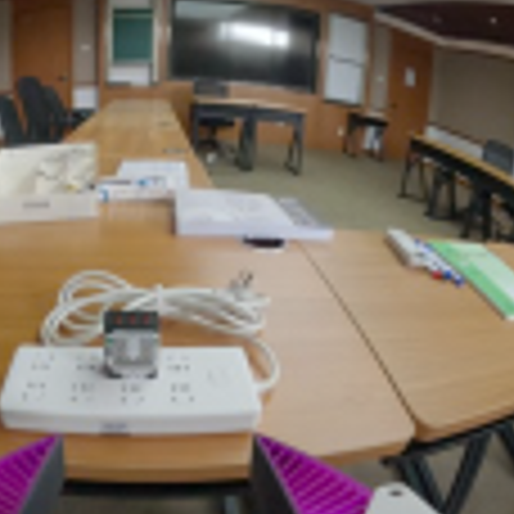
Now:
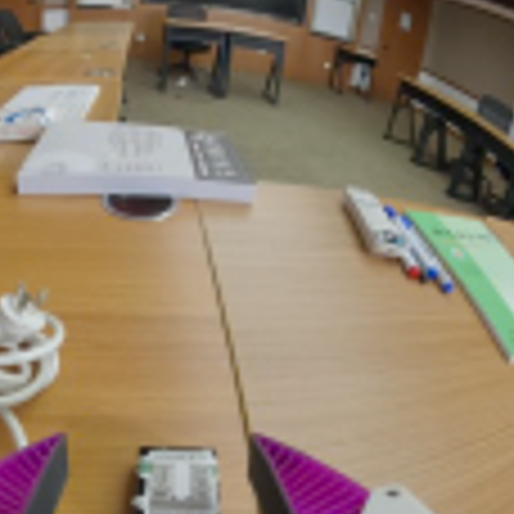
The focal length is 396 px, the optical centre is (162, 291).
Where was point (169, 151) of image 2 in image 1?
[269, 209]
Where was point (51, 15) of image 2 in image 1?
[82, 92]
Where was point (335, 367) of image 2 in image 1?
[403, 319]
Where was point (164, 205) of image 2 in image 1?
[278, 243]
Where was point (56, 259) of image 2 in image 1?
[228, 271]
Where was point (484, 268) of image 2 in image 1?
[484, 271]
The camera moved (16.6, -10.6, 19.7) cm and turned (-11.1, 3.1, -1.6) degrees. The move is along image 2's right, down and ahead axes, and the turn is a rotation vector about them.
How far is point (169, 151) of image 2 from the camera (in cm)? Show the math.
Same point in image 1: (269, 209)
Lens distortion: too large to triangulate
Depth by eye ≈ 50.5 cm
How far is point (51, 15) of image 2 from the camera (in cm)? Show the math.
Same point in image 1: (82, 92)
Lens distortion: too large to triangulate
Depth by eye ≈ 428.8 cm
